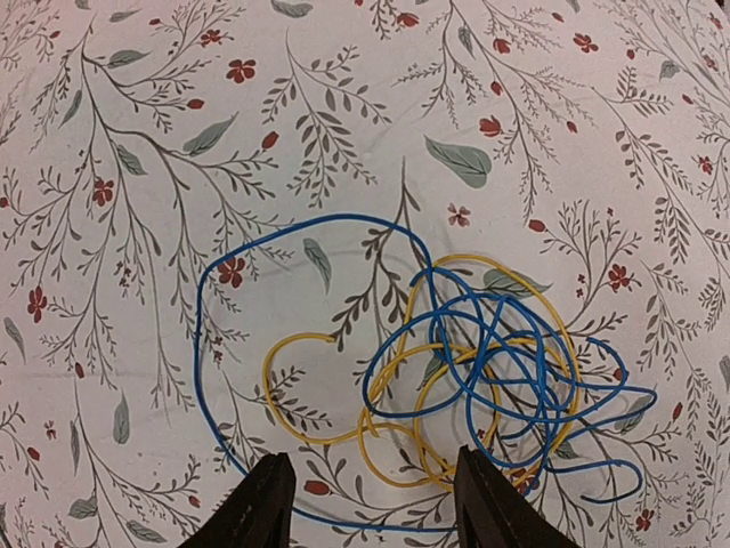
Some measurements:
Between pixel (306, 306) and pixel (469, 416), which is at greater depth?
pixel (306, 306)
Let me know whether pixel (167, 268) is farther from the camera than 0.09 metres. Yes or no?
yes
So how far away from us is pixel (487, 391) in this picture in m?
0.156 metres
Looking at this photo, is pixel (144, 494) or pixel (496, 49) farther from where the picture was taken?
pixel (496, 49)
